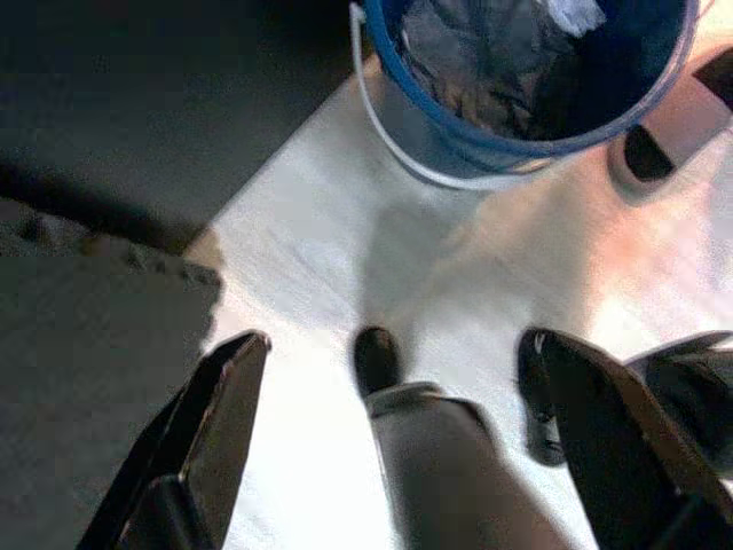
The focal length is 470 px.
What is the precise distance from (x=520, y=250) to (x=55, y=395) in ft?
1.872

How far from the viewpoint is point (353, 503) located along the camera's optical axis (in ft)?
2.135

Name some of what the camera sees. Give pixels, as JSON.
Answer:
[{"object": "bucket", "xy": [481, 127]}]

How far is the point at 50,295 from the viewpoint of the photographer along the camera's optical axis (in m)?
0.353

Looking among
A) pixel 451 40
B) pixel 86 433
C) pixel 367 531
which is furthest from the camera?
pixel 367 531

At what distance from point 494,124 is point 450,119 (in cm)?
17.4

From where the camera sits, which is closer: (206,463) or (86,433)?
(206,463)

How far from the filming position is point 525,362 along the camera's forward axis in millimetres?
651

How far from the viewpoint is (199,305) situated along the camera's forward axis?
1.921 feet

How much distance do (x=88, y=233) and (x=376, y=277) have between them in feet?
1.223

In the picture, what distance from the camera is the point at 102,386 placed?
44.0cm

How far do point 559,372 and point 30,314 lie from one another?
1.213ft

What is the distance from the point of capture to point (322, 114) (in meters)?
0.675

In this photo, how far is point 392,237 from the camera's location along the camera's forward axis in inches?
26.32

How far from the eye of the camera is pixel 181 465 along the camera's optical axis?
69 millimetres

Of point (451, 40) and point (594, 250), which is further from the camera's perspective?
point (594, 250)

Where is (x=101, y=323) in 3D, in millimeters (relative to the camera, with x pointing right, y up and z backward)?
(-242, -46, -420)

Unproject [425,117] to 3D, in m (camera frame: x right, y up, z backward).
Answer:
(0.050, 0.142, -0.428)
